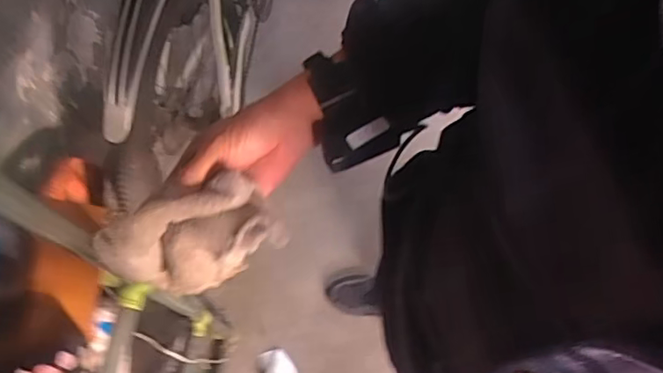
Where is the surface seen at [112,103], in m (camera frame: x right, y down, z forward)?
(-0.356, -0.135, 0.926)

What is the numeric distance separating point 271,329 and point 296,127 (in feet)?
3.31

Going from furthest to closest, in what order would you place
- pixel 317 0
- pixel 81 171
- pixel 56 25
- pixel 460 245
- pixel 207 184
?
pixel 317 0
pixel 56 25
pixel 81 171
pixel 207 184
pixel 460 245

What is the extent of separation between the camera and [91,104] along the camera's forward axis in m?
1.41

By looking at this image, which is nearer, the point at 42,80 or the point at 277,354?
the point at 42,80

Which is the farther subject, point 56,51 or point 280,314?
point 280,314

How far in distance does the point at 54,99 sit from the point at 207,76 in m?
0.34

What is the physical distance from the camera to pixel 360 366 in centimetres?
139.7

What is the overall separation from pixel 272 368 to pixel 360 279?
30.5 centimetres

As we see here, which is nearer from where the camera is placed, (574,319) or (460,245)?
(574,319)

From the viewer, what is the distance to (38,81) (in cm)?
118.7

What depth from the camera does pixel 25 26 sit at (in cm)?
112.6

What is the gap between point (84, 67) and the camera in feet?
4.49

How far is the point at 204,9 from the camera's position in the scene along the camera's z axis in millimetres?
1215

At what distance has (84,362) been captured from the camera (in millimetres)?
608

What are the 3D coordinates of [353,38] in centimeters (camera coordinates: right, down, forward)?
(2.0, -13.3, 51.0)

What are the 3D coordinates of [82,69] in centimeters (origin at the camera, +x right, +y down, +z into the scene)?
(-59.4, -27.8, 135.8)

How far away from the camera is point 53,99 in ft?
4.11

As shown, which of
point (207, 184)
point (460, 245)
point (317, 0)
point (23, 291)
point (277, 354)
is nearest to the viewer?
point (460, 245)

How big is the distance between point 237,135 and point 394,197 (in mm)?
171

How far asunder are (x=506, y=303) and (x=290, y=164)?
242 mm

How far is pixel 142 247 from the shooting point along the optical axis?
18.75 inches
